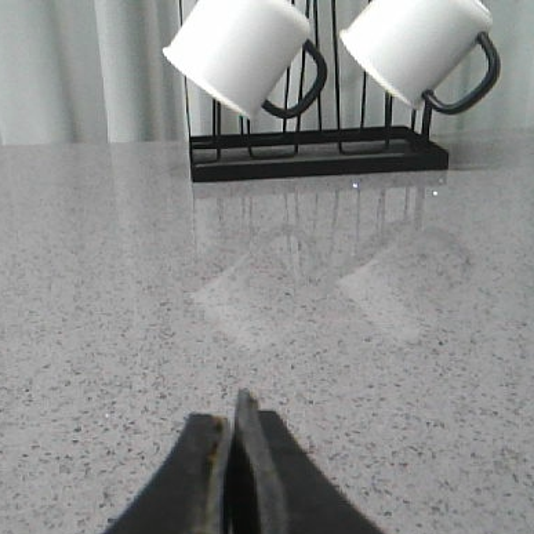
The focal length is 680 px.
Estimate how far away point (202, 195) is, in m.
0.552
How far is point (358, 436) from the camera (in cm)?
25.3
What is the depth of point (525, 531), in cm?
20.9
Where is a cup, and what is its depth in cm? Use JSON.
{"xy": [407, 42], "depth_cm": 51.7}
